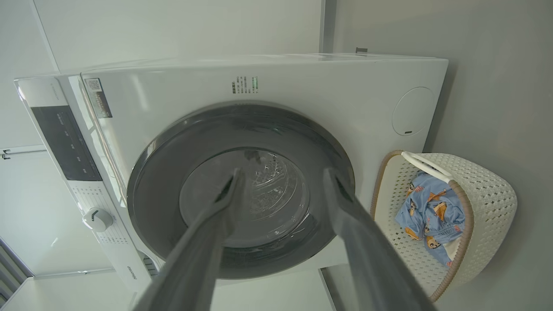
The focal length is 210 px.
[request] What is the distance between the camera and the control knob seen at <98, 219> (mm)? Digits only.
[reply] 433
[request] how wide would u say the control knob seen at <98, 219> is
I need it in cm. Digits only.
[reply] 5.3
